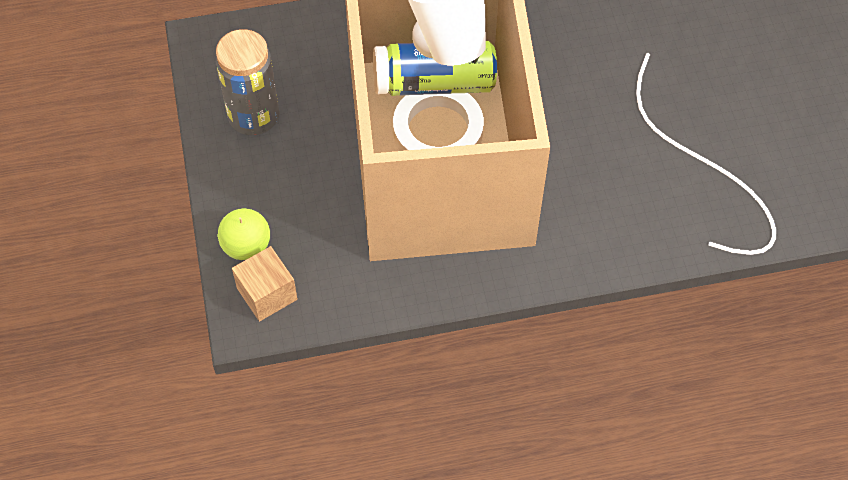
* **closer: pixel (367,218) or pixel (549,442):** pixel (367,218)
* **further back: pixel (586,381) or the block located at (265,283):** pixel (586,381)
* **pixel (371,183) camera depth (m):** 1.5
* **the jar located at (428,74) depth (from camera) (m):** 1.7
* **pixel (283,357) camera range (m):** 1.6
